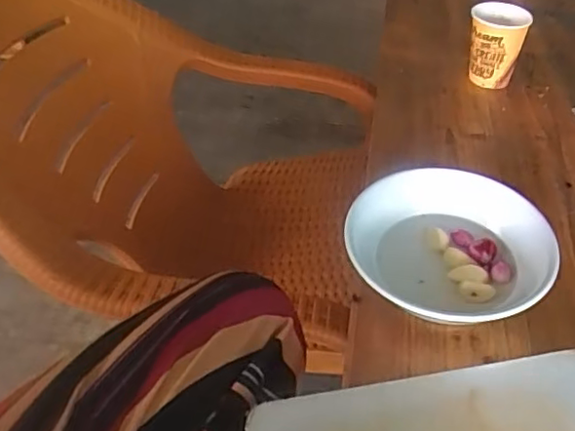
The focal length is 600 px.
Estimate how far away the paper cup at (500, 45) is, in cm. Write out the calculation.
Edges: (500, 1), (500, 89)
Real span ≈ 10.8 cm
Span in the image = 89 - 1 = 88 px
Distance = focal length · real span / span in the image = 600 · 10.8 / 88 = 73.6 cm
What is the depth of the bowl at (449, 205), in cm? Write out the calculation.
Edges: (345, 246), (558, 246)
Real span ≈ 16.8 cm
Span in the image = 558 - 345 = 213 px
Distance = focal length · real span / span in the image = 600 · 16.8 / 213 = 47.3 cm
